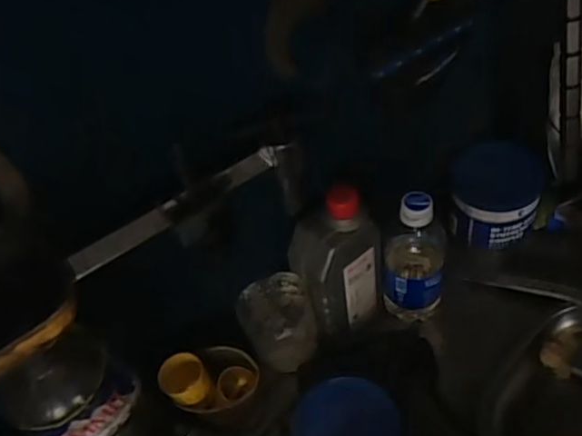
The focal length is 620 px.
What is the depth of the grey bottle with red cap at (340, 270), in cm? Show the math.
Endpoints: (337, 185), (336, 336)
Real span ~ 15.0 cm
Span in the image = sqrt((337 - 336)**2 + (336 - 185)**2) = 151 px
Depth = focal length * real span / span in the image = 620 * 15.0 / 151 = 61.6 cm
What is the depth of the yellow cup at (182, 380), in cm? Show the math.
Endpoints: (185, 352), (185, 407)
Real span ~ 4.9 cm
Span in the image = 407 - 352 = 55 px
Depth = focal length * real span / span in the image = 620 * 4.9 / 55 = 55.2 cm
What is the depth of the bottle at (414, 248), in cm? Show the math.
Endpoints: (421, 191), (408, 320)
Real span ~ 13.2 cm
Span in the image = sqrt((421 - 408)**2 + (320 - 191)**2) = 130 px
Depth = focal length * real span / span in the image = 620 * 13.2 / 130 = 63.0 cm
